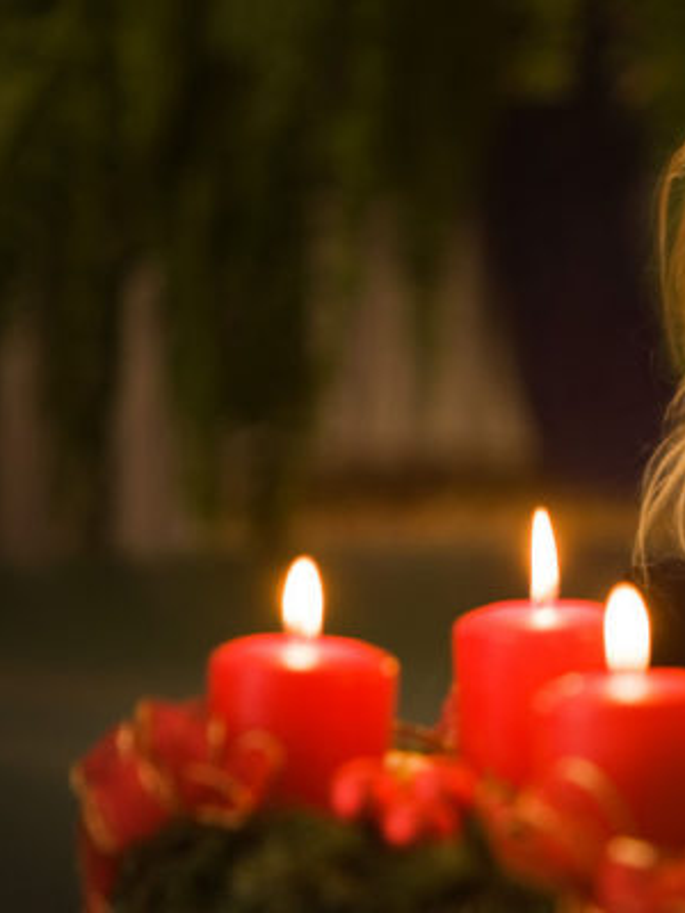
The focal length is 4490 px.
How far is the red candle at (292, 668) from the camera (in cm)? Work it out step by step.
Edge pixels: (210, 657), (327, 801)
True size: about 6.3 cm
Size in the image = sqrt((327 - 210)^2 + (801 - 657)^2) = 186 px
Depth = focal length * true size / size in the image = 4490 * 6.3 / 186 = 152.1 cm
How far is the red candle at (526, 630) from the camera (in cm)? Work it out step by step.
Edge pixels: (545, 509), (512, 785)
True size: about 9.7 cm
Size in the image = sqrt((545 - 512)^2 + (785 - 509)^2) = 278 px
Depth = focal length * true size / size in the image = 4490 * 9.7 / 278 = 156.7 cm
